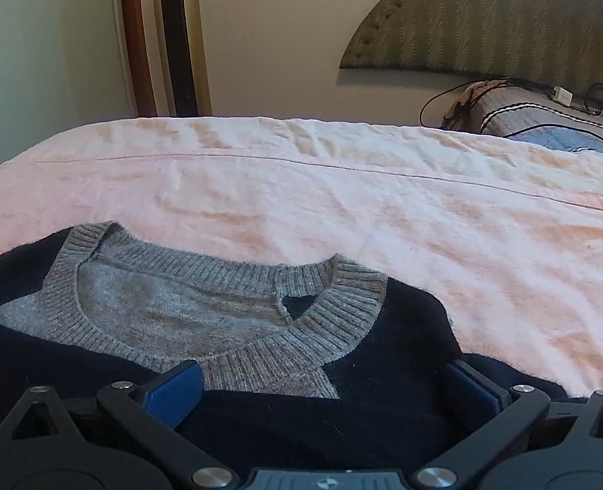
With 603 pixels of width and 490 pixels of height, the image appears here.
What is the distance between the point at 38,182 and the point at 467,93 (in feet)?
3.209

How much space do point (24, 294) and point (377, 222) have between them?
0.778ft

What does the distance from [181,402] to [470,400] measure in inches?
3.52

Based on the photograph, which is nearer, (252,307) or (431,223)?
(252,307)

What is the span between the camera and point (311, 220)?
0.809 ft

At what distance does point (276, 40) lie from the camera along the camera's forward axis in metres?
1.073

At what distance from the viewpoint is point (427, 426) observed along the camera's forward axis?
0.352 feet

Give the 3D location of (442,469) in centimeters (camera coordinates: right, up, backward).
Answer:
(2.5, -3.9, -5.5)

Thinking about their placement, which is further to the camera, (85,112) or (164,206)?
(85,112)

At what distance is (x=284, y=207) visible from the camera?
0.262 m

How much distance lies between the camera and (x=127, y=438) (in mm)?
69

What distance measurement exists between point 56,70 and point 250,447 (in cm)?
124.7

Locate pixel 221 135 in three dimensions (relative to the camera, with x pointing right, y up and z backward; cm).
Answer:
(-9.3, 12.8, -42.4)

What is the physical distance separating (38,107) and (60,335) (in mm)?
1060

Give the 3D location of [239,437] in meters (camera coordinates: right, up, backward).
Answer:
(-0.020, -0.060, -0.108)

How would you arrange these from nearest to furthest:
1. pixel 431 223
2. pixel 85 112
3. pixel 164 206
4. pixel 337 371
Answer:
pixel 337 371, pixel 431 223, pixel 164 206, pixel 85 112

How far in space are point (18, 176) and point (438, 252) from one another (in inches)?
21.19

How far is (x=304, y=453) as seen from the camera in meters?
0.103

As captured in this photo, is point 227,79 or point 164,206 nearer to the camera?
point 164,206

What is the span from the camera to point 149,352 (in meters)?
0.155

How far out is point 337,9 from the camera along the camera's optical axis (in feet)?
3.199

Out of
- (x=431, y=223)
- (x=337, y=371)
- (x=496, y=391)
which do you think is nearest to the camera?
(x=496, y=391)

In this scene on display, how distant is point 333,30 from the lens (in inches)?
39.86
